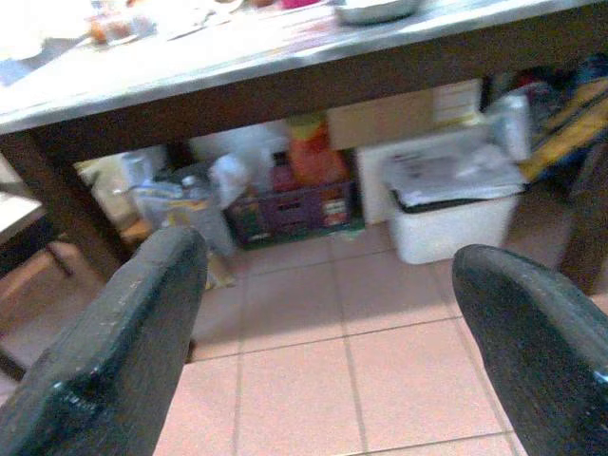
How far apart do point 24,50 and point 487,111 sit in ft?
4.216

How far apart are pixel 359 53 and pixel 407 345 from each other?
70.3 cm

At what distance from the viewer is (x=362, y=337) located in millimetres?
978

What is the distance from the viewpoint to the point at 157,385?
7.0cm

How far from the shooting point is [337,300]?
1.080 m

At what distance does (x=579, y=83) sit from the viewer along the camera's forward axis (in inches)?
35.95

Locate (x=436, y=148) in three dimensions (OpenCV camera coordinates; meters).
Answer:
(0.357, -0.215, 1.073)

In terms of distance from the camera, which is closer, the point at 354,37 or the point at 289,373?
the point at 354,37

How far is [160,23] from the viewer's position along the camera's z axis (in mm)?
800

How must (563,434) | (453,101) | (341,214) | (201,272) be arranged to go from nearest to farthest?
(563,434), (201,272), (453,101), (341,214)

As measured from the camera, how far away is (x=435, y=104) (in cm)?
109.2

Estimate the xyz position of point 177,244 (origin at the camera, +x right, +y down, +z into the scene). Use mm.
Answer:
(-29, 4, 84)

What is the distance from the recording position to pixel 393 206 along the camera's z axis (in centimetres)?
102.1

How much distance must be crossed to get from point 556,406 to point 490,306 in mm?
24

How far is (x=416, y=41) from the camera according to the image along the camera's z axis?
492 millimetres

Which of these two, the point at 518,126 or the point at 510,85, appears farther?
the point at 510,85

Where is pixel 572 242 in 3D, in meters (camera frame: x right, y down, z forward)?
(0.602, 0.039, 0.873)

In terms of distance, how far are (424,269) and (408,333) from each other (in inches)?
8.75

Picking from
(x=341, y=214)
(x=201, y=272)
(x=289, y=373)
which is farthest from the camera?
(x=341, y=214)

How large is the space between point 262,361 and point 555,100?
3.331ft

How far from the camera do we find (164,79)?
1.733 feet

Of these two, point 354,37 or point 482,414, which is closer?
point 354,37

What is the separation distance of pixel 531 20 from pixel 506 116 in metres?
0.581
